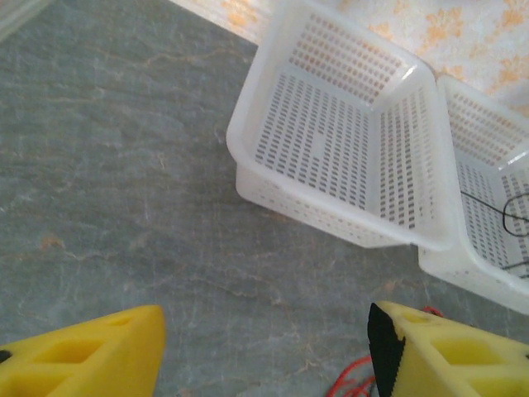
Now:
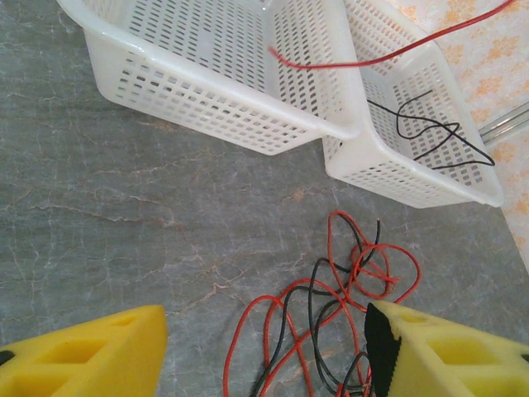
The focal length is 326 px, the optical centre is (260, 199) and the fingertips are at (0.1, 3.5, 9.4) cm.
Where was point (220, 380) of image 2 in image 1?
out of view
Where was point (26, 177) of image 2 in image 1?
[183, 255]
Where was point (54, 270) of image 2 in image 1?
[194, 330]
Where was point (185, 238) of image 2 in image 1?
[287, 316]
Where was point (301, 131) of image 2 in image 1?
[391, 240]
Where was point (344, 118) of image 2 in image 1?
[438, 230]
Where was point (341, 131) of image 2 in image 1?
[433, 244]
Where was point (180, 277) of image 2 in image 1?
[280, 350]
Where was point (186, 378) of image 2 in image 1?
out of view
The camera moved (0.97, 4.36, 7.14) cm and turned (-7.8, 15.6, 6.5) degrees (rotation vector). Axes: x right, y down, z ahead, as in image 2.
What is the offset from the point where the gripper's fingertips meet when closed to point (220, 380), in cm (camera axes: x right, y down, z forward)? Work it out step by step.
Same point in image 1: out of view, so can't triangulate
Depth by eye: about 24.7 cm
Right of the camera = (x - centre x) * depth / focal length = (220 - 260) * 24.7 / 326 = -3.0 cm
Down from the camera = (y - centre y) * depth / focal length = (380 - 199) * 24.7 / 326 = 13.7 cm
Offset = (right, down, depth) - fingertips = (-3.0, 13.7, 24.7) - (0.1, 3.5, 9.4) = (-3.1, 10.2, 15.3) cm
Is that point where the fingertips would close? no
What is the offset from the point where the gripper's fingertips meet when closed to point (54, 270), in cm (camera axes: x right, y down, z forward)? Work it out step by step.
Same point in image 1: (194, 330)
Lens distortion: small
Corrected for the turn = (194, 330) rotated by (7.8, -15.6, -6.5) degrees = (114, 302)
Shift in x = 114 - 54 = 60 px
Pixels from centre = 114 - 260 = -146 px
Depth = (focal length * move right - pixels from centre * move ahead) / shift = (326 * 0.97 - (-146) * 7.14) / 60 = (316.22 - (-1042.44)) / 60 = 1358.66 / 60 = 22.6 cm
Right of the camera: about -14.4 cm
Down from the camera: about 5.0 cm
Offset = (right, down, depth) - fingertips = (-14.4, 5.0, 22.6) - (0.1, 3.5, 9.4) = (-14.5, 1.5, 13.2) cm
Is that point where the fingertips would close? no
